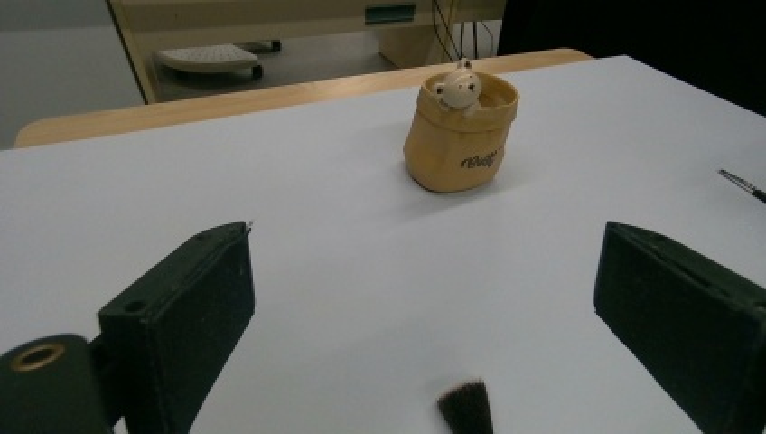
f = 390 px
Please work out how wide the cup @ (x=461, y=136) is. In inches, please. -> 3.0in
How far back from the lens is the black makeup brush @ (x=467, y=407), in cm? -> 19.7cm
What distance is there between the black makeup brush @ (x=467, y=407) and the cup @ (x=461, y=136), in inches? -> 7.3in
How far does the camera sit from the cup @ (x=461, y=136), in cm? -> 29.4cm
